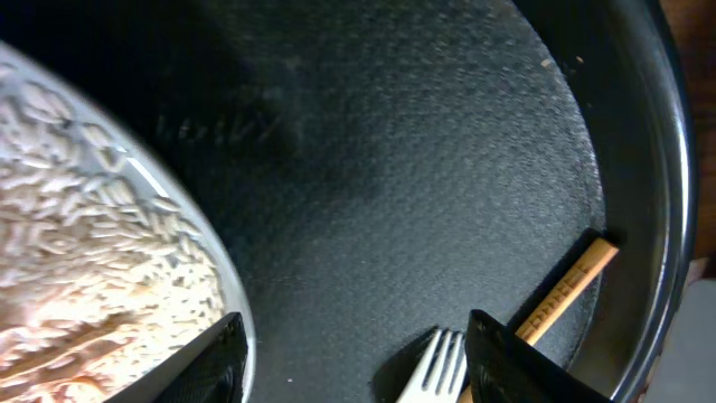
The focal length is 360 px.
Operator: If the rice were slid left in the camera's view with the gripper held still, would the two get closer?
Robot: no
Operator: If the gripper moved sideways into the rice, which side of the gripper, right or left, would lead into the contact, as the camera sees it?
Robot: left
